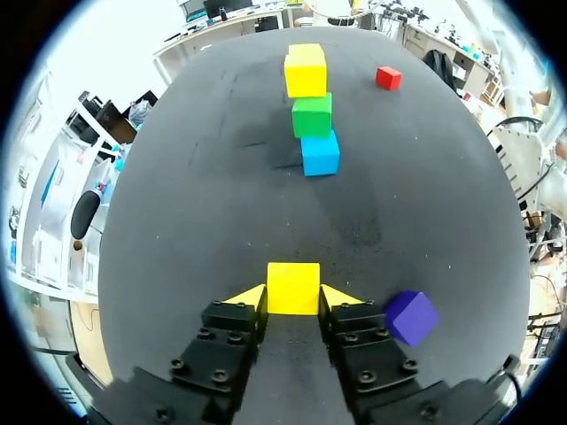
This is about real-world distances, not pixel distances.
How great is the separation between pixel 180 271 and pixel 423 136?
0.32 m

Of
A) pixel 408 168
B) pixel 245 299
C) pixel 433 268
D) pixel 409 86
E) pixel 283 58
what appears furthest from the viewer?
pixel 283 58

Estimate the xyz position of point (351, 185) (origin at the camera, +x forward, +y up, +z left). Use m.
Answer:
(0.163, 0.028, -0.054)

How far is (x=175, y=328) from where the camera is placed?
129 mm

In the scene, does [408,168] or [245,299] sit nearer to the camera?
[245,299]

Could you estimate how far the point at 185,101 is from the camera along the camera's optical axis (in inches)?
10.13

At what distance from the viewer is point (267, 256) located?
14.9 cm

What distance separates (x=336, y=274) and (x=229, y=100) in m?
0.28

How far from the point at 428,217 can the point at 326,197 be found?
10.3cm

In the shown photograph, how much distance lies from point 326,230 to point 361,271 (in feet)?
0.15

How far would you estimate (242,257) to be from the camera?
15.0 centimetres

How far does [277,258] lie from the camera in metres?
0.15

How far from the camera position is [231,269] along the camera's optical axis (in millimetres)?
147

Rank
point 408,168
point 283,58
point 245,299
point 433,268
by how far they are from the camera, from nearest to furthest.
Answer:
1. point 245,299
2. point 433,268
3. point 408,168
4. point 283,58

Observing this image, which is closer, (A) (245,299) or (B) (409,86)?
(A) (245,299)

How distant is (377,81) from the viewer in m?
0.22

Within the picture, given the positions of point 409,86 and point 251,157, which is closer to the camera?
point 251,157

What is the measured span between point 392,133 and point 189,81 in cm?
43.0

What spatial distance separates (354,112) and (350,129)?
37 mm

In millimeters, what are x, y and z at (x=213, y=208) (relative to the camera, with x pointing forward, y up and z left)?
(169, 8, 76)

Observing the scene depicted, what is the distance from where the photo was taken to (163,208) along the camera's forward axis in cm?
17.6

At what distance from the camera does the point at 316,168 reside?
15.8 cm

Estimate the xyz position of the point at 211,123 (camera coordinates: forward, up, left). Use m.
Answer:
(0.217, 0.128, 0.112)
